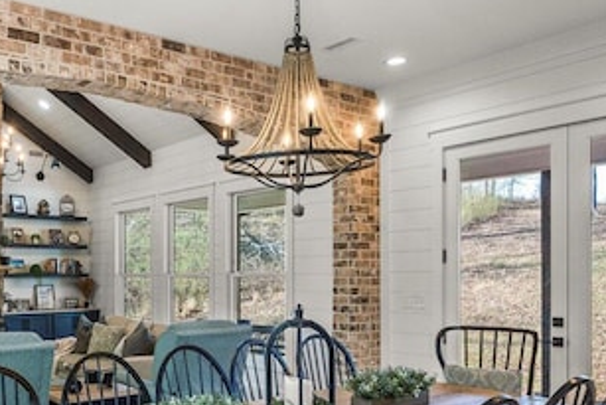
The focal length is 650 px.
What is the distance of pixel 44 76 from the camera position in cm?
367

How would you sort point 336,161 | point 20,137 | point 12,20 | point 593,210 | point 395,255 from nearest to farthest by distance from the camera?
point 336,161, point 12,20, point 593,210, point 395,255, point 20,137

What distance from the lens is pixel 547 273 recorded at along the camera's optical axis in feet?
15.5

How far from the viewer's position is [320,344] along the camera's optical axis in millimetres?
4949

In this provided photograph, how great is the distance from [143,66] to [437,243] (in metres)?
2.63

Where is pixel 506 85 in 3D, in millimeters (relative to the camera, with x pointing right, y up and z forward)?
(1375, 785, 4999)

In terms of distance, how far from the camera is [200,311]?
25.4 ft

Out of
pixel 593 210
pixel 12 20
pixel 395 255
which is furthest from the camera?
pixel 395 255

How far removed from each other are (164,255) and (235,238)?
1442 mm

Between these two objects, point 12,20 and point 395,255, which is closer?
point 12,20

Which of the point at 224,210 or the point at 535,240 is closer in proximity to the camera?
the point at 535,240

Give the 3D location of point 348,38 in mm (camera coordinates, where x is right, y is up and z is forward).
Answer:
(265, 1058, 4546)

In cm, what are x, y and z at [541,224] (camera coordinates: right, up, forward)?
(158, -17, 479)

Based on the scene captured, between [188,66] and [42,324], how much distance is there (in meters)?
5.91

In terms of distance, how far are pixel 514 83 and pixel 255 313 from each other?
3.43 meters

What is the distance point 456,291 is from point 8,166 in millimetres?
6818

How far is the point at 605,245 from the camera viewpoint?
4488mm

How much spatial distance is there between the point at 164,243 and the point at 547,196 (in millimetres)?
4925

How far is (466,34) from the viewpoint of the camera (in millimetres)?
4649

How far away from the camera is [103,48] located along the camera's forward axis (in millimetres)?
3968

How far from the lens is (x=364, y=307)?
216 inches

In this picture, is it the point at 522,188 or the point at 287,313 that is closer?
the point at 522,188

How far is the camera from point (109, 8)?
3.79 metres
